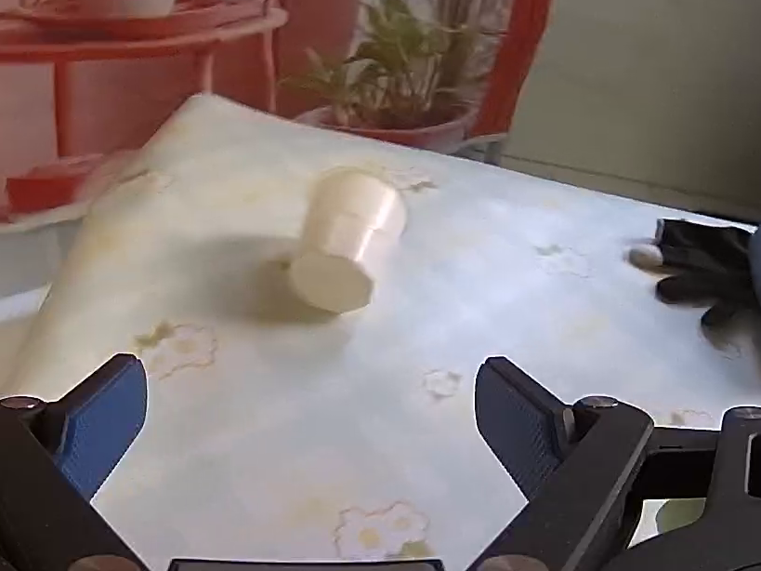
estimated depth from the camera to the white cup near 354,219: 38.6 cm
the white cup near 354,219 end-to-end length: 8.3 cm
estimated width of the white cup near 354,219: 5.0 cm
